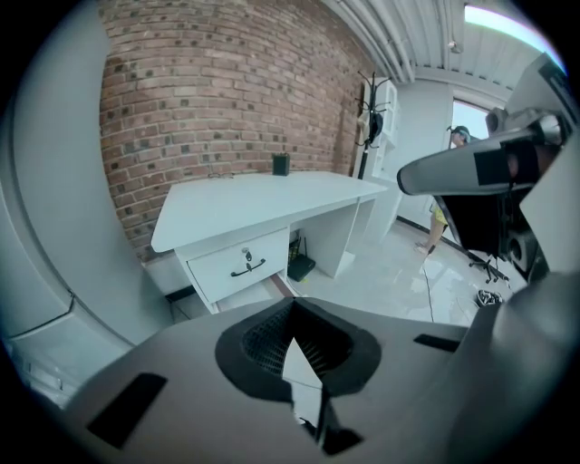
hey which is further back, pixel column 265, row 151 or pixel column 220, row 161
Answer: Pixel column 265, row 151
Am I right that pixel column 317, row 186 is closer to the camera than pixel column 352, row 115, or not?
Answer: Yes
Between pixel column 343, row 249 and pixel column 294, row 250, how far is it?
Answer: Approx. 0.481 m
Estimate depth: pixel column 343, row 249.
Answer: Approx. 0.916 m
What's the camera's distance to pixel column 334, row 120?
Answer: Approx. 1.074 m
Not the pixel distance, the real one: how far is pixel column 334, row 120 from pixel column 352, row 115?
Answer: Approx. 0.381 m
